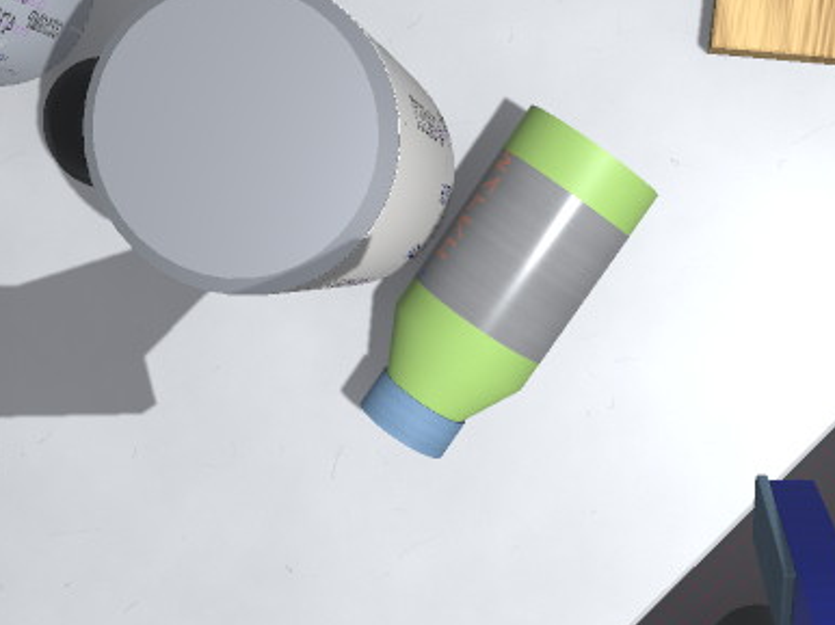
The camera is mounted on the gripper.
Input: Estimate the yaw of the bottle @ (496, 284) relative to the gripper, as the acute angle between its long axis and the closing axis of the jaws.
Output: approx. 53°
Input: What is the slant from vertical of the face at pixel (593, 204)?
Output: approx. 65°
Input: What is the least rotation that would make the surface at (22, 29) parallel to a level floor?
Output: approx. 90°
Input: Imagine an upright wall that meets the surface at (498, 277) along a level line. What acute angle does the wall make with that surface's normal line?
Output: approx. 1°
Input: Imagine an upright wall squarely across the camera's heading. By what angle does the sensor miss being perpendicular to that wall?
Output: approx. 9°
